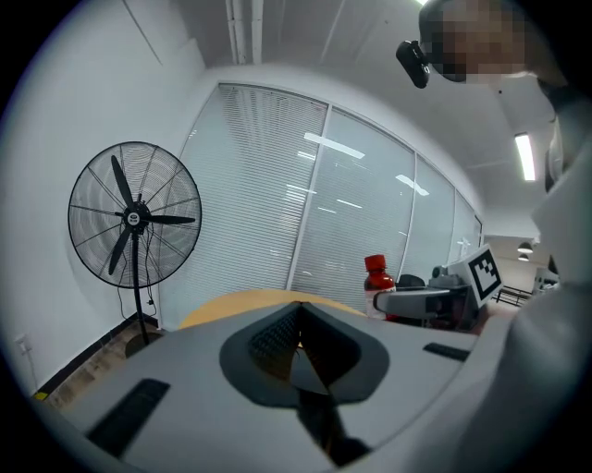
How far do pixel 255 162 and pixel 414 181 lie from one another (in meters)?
1.572

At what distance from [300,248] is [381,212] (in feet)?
2.587

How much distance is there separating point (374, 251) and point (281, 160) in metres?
1.070

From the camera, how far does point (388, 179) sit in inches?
44.08

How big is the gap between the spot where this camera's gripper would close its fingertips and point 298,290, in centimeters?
100.3

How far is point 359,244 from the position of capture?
1099mm

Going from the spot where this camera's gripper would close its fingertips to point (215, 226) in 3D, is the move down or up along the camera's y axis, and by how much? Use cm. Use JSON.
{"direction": "up", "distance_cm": 11.9}

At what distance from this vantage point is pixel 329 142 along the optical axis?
1015mm

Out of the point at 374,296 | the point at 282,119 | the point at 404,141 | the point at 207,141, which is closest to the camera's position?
the point at 374,296

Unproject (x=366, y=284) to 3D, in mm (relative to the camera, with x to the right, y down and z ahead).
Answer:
(97, 68, 180)

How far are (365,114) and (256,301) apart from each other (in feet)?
6.076

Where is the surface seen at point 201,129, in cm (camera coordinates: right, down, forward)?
(-78.5, -86.4, 83.4)

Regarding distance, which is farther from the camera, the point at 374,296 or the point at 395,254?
the point at 395,254

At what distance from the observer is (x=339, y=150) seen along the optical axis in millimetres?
1030

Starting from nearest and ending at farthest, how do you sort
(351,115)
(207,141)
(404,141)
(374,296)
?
(374,296) < (207,141) < (351,115) < (404,141)

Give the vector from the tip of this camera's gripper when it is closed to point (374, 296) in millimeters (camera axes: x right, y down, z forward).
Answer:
(93, 26, 53)

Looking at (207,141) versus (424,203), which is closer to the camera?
(207,141)

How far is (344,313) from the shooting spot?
0.287ft

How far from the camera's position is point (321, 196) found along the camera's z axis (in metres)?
1.028

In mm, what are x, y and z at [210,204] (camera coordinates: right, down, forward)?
(-631, -227, 899)

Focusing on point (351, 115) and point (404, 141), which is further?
point (404, 141)

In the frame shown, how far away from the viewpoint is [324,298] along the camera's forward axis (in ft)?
3.106

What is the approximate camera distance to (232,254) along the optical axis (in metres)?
0.949

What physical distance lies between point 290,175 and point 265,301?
874 mm

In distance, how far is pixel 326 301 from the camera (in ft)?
2.957

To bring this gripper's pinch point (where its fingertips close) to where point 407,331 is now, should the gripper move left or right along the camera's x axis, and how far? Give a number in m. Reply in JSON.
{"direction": "right", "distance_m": 0.045}

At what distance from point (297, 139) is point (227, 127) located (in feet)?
1.880
